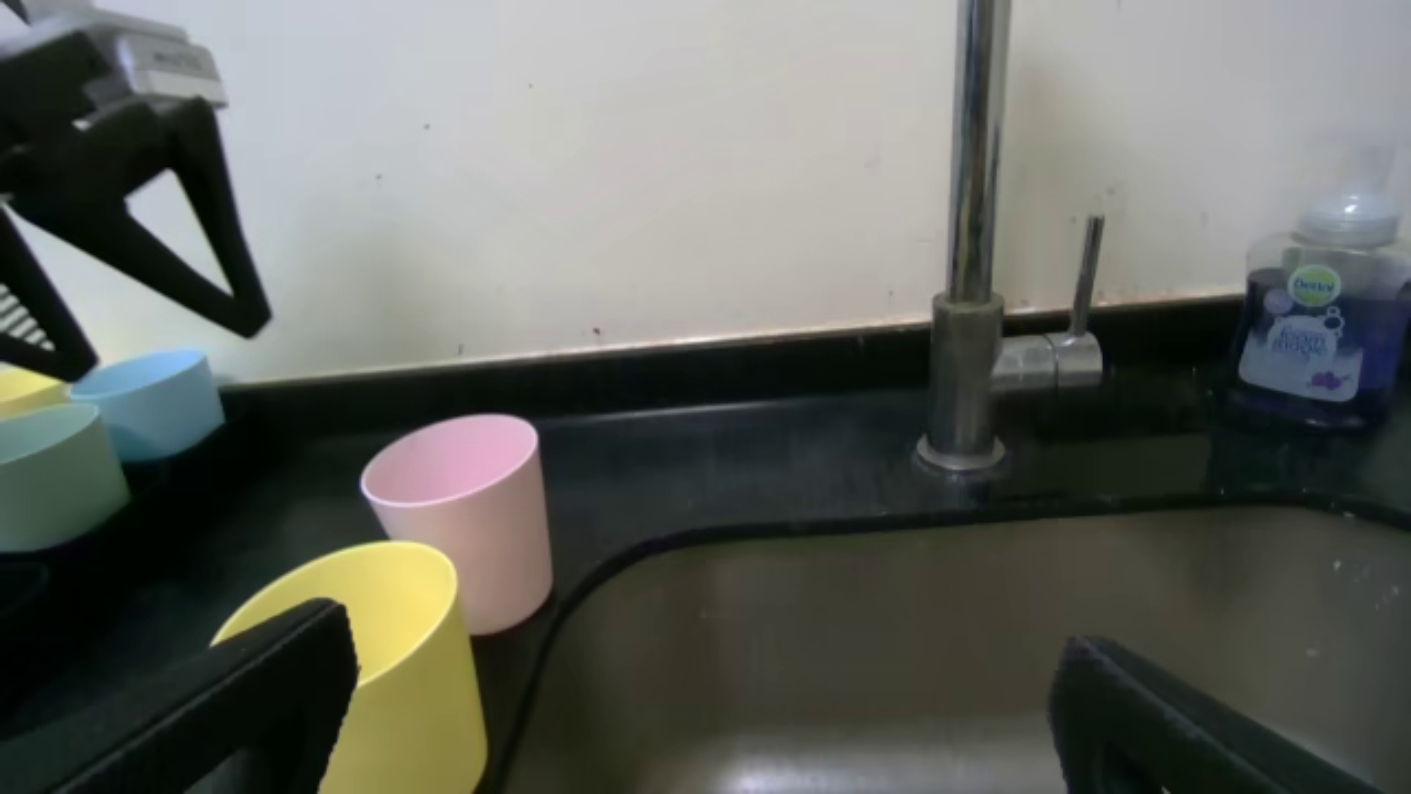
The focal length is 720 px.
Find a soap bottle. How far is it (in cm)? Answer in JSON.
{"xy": [1319, 334], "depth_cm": 39.0}
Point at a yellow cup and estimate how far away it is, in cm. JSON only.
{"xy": [408, 748], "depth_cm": 21.8}
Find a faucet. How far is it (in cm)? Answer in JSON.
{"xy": [982, 362], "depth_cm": 38.2}
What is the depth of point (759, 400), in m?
0.503
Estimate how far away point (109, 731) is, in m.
0.062
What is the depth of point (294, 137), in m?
0.454
